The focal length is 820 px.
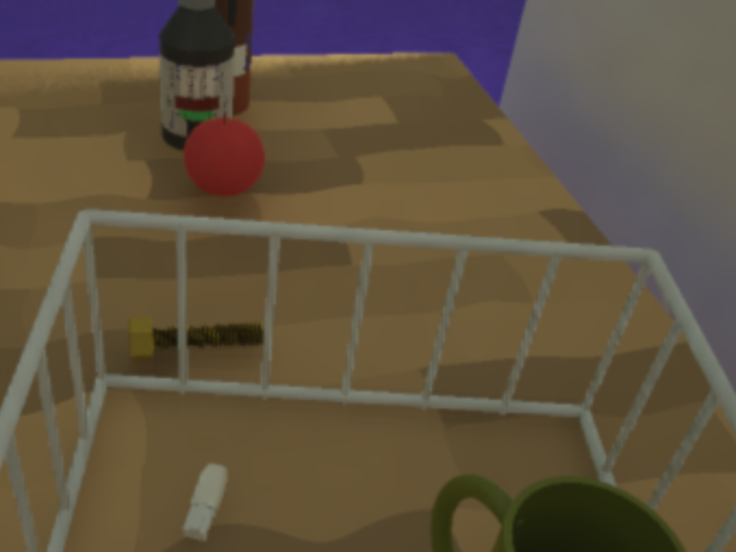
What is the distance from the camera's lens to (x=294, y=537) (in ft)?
1.372

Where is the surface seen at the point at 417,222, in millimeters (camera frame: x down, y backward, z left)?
(-43, -657, -39)

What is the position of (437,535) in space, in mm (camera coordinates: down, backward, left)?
(118, -375, -31)

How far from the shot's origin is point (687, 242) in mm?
704

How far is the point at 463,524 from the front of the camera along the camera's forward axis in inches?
17.33

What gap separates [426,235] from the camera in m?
0.420

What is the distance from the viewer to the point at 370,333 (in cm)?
54.7

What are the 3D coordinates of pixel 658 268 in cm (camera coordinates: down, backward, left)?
(-0.4, -42.4, -14.5)

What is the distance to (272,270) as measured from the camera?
427mm

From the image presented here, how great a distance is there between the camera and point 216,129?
2.028 ft

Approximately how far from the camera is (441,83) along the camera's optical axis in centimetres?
86.4

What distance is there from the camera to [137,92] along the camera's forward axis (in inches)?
30.41
